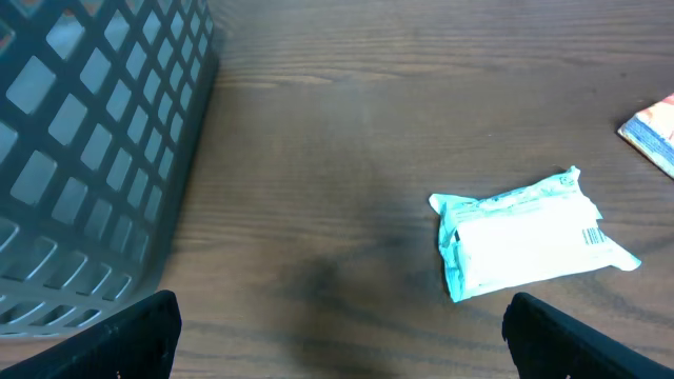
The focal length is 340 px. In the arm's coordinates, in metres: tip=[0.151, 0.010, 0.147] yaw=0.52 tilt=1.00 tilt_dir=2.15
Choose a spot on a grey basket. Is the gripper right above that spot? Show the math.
Grey basket: at (108, 61)
Where the gripper would land: (361, 361)
Offset right in the image ≈ -0.138 m
Offset up in the image ≈ 0.146 m
Image right, in the arm's axes = (cos(yaw), sin(yaw)) = (cos(0.52), sin(0.52)) = (0.868, 0.497)
Image up, in the arm's axes = (-sin(yaw), cos(yaw)) = (-0.497, 0.868)
Move = offset right * image right + offset up * image up = -0.138 * (0.868, 0.497) + 0.146 * (-0.497, 0.868) = (-0.192, 0.058) m
Target = tip + move = (0.151, 0.010) + (-0.192, 0.058) = (-0.041, 0.068) m
Length of the move = sqrt((-0.192)^2 + 0.058^2) = 0.201 m
Lined up (within 0.02 m)? 0.201 >= 0.02, so no
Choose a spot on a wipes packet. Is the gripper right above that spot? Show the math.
Wipes packet: at (520, 237)
Where the gripper would land: (361, 361)
Offset right in the image ≈ 0.115 m
Offset up in the image ≈ 0.075 m
Image right, in the arm's axes = (cos(yaw), sin(yaw)) = (cos(0.52), sin(0.52)) = (0.868, 0.497)
Image up, in the arm's axes = (-sin(yaw), cos(yaw)) = (-0.497, 0.868)
Move = offset right * image right + offset up * image up = 0.115 * (0.868, 0.497) + 0.075 * (-0.497, 0.868) = (0.063, 0.122) m
Target = tip + move = (0.151, 0.010) + (0.063, 0.122) = (0.214, 0.132) m
Length of the move = sqrt(0.063^2 + 0.122^2) = 0.137 m
Lined up (within 0.02 m)? 0.137 >= 0.02, so no
